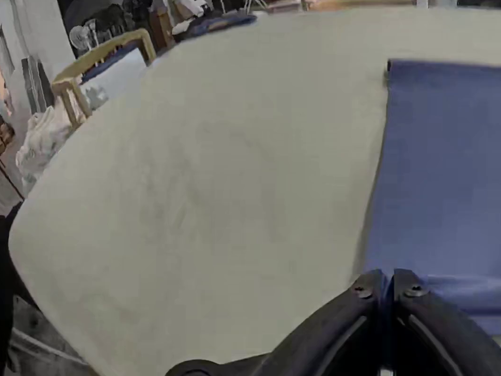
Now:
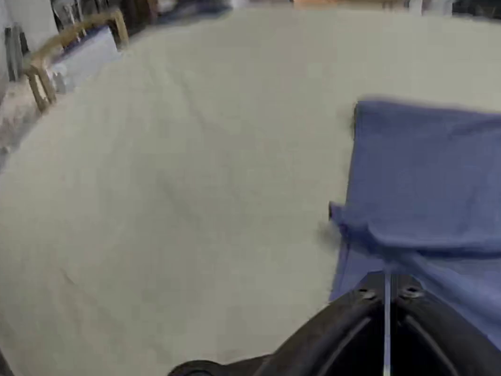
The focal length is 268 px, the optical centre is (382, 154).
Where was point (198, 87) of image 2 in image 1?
[247, 72]
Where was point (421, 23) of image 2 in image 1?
[430, 15]
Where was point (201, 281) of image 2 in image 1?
[274, 188]
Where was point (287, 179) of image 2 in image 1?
[337, 120]
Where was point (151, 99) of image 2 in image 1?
[206, 85]
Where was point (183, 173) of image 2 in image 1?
[250, 125]
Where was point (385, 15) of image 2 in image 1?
[395, 11]
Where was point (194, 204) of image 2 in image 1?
[263, 142]
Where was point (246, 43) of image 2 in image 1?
[280, 40]
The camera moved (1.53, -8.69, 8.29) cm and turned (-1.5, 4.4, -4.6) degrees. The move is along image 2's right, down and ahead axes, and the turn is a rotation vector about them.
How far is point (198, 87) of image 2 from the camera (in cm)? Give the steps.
Same point in image 1: (247, 72)
Lens distortion: too large to triangulate
Estimated depth ≈ 36.7 cm
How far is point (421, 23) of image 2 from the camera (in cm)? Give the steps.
Same point in image 1: (430, 15)
Lens distortion: too large to triangulate
Estimated depth ≈ 69.9 cm
